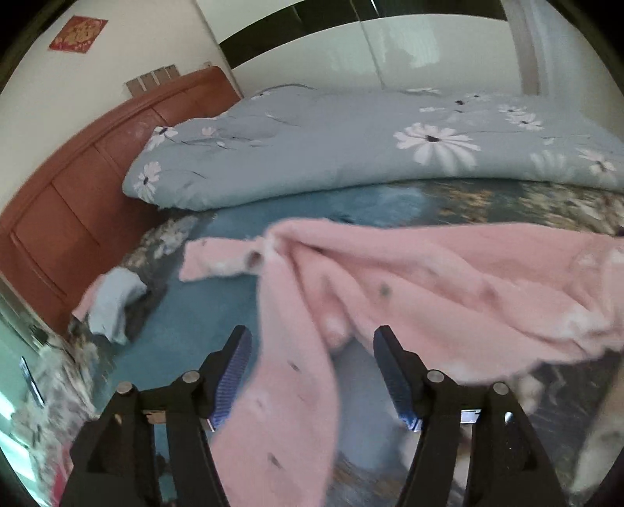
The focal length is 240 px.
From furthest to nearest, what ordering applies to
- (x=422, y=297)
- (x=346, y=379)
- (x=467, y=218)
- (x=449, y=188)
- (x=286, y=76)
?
1. (x=286, y=76)
2. (x=449, y=188)
3. (x=467, y=218)
4. (x=346, y=379)
5. (x=422, y=297)

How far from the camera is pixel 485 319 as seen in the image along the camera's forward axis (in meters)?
0.170

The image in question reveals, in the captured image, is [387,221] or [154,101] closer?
[387,221]

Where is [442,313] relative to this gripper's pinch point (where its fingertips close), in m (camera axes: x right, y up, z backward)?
(0.120, -0.007, -0.062)

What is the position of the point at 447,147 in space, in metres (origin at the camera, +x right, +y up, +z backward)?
(0.278, 0.240, -0.379)

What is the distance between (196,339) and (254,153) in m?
0.616

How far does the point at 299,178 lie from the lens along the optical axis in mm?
533

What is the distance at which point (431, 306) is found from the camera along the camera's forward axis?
0.199 metres

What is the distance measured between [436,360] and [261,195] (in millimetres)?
551

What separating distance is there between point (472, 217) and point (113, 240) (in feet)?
3.857

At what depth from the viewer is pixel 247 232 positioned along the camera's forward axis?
20.99 inches

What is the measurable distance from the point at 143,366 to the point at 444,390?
505 mm

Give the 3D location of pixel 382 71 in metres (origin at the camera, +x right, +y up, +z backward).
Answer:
(0.480, 1.298, -1.140)

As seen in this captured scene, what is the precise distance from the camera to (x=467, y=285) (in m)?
0.199

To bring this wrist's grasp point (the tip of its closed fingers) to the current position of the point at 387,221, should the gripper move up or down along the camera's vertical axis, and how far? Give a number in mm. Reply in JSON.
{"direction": "up", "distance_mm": 113}

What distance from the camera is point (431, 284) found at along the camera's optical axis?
220 mm

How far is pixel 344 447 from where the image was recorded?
0.602ft

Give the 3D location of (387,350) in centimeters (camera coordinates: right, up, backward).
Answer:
(3.3, -3.6, -9.4)

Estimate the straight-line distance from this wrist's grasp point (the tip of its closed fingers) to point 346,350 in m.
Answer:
0.149

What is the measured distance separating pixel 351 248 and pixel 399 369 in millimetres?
178

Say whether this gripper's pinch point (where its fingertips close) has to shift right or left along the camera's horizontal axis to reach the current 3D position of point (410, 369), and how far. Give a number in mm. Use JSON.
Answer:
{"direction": "right", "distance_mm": 37}

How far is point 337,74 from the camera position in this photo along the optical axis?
1.236m

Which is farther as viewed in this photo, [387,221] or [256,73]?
[256,73]

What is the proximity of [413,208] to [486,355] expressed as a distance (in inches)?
11.44

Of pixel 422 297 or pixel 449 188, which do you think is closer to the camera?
pixel 422 297

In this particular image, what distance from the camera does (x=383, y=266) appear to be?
242 millimetres

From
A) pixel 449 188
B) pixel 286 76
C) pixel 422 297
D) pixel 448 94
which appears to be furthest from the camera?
pixel 286 76
